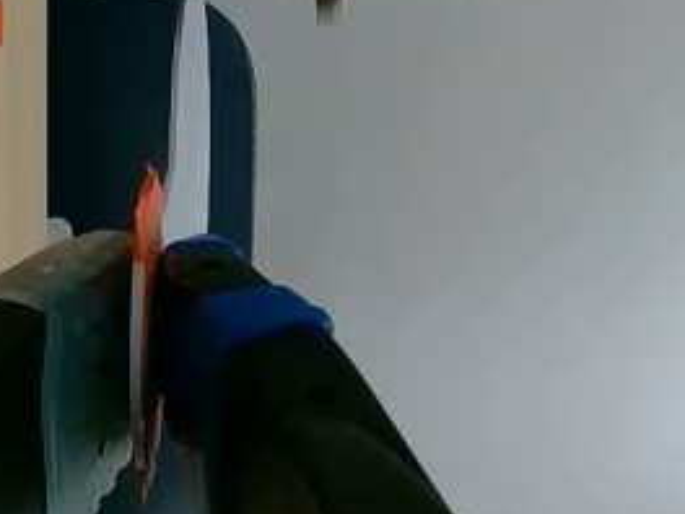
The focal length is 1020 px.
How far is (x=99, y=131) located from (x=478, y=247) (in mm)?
663

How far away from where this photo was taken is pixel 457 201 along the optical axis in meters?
1.210

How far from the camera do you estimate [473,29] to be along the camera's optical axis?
1.016m

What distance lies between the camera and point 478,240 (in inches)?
49.84

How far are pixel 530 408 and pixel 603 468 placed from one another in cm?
23.4

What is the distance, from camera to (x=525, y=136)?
1130 millimetres

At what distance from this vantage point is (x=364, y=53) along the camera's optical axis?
1039 mm

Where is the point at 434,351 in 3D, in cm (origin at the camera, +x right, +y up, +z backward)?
(12.7, -13.3, -145.4)

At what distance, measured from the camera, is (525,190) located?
47.16 inches

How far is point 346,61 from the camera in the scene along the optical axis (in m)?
1.045

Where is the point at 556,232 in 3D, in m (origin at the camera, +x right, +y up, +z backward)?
(0.255, 0.030, -1.253)

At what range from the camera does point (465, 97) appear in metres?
1.084

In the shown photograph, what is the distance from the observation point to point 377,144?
113.6cm

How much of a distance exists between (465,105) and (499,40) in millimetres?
91

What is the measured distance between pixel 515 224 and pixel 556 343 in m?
0.263

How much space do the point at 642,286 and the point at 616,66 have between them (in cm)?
38.0

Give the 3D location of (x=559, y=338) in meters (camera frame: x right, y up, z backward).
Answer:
(0.294, -0.112, -1.429)

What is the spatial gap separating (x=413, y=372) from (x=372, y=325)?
136 mm
